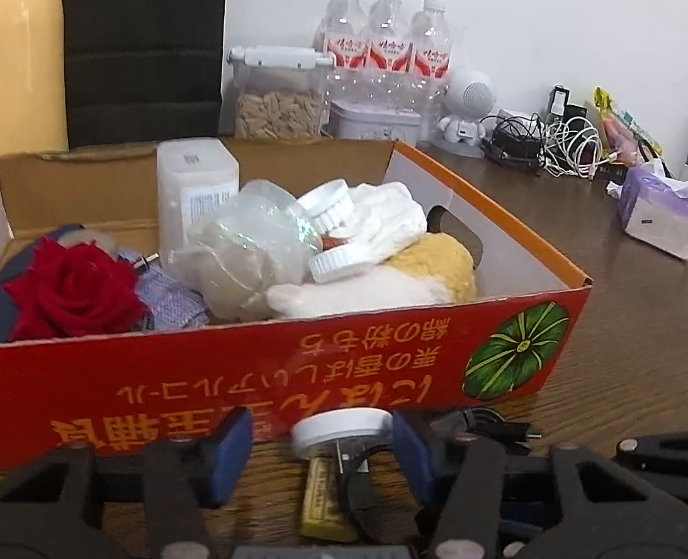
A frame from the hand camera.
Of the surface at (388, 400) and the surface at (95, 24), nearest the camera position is the surface at (388, 400).
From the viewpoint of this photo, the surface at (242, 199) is 21.8 cm away.
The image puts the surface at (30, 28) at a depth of 30.8 cm.
